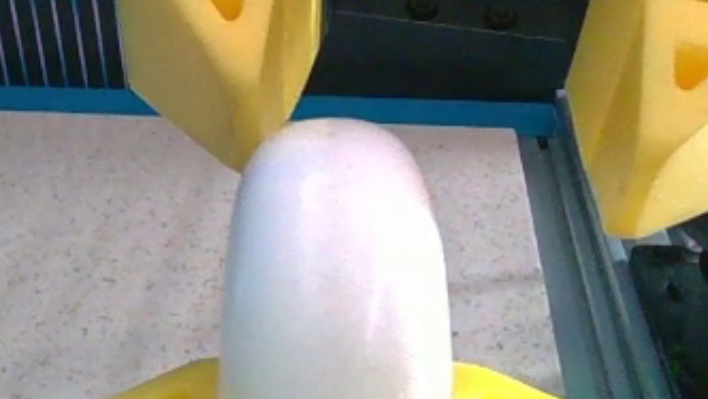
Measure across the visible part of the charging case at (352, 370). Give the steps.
True size ≈ 1.9 cm
Edge pixels: (218, 370), (453, 370)
Apparent size = 453 − 218 = 235 px
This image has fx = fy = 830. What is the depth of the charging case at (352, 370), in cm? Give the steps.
Distance = focal length × true size ÷ apparent size = 830 × 1.9 ÷ 235 = 6.7 cm
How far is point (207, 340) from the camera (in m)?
0.438
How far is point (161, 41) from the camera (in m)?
0.102
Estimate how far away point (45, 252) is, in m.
0.507
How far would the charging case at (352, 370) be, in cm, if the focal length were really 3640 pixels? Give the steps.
Distance = focal length × true size ÷ apparent size = 3640 × 1.9 ÷ 235 = 29.4 cm
